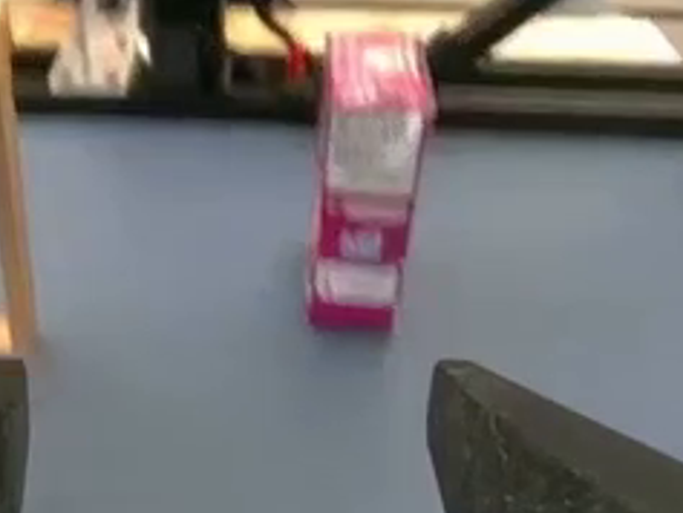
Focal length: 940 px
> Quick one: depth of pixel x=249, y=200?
0.527 m.
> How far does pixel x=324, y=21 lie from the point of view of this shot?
0.705 m.
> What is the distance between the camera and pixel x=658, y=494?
0.078 m.
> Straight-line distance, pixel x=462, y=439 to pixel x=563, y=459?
0.018 m.
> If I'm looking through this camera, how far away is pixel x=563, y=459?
0.084 m.
